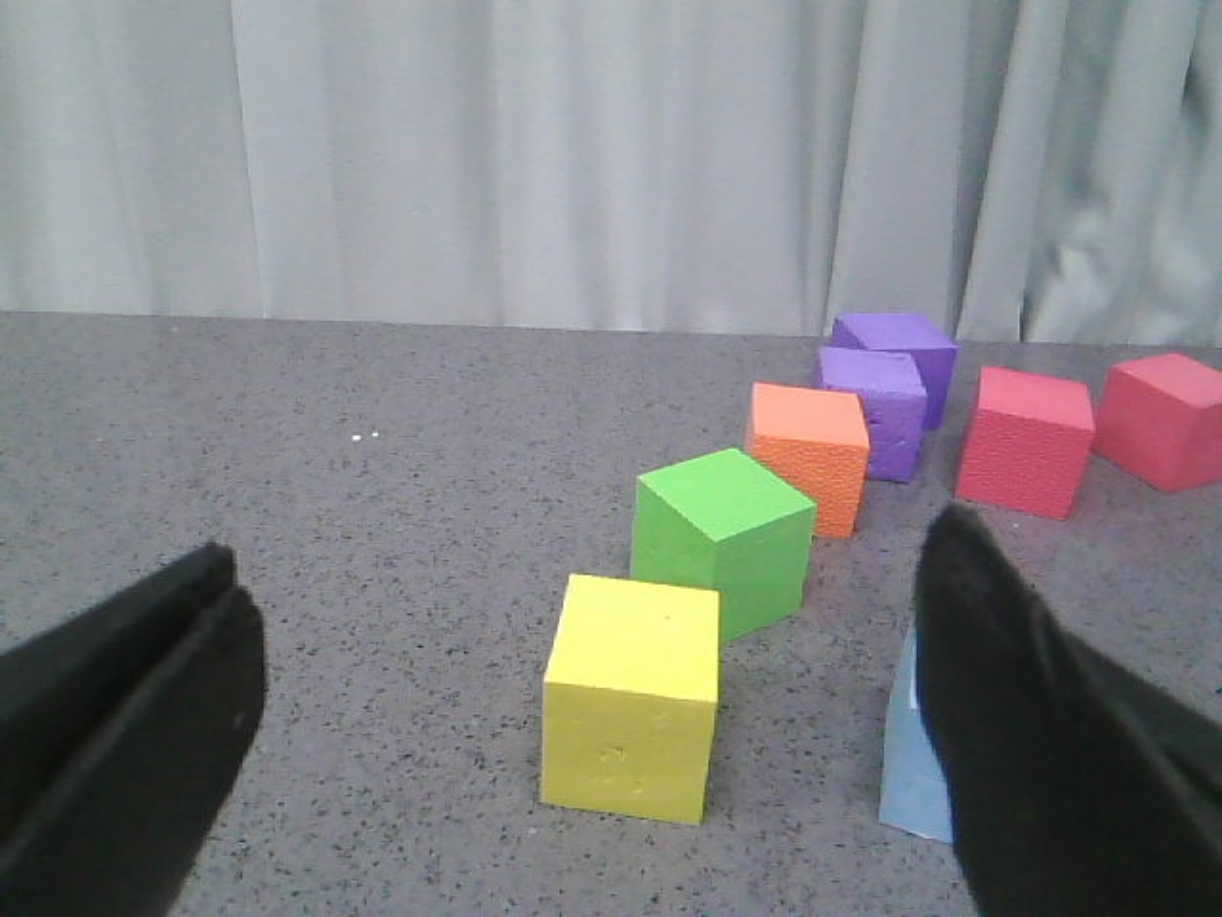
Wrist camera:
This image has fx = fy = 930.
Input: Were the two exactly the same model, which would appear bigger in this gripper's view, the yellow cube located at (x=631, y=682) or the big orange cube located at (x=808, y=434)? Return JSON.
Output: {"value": "the yellow cube"}
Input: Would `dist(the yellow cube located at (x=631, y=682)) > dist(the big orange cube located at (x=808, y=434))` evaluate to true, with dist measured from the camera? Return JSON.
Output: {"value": "no"}
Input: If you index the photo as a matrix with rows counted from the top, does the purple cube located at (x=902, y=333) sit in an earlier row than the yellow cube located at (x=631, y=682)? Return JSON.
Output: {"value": "yes"}
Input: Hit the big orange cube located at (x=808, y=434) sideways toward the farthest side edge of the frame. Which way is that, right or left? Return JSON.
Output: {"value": "left"}
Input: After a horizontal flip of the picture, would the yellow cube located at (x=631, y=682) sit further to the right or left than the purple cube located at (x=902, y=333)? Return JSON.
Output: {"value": "right"}
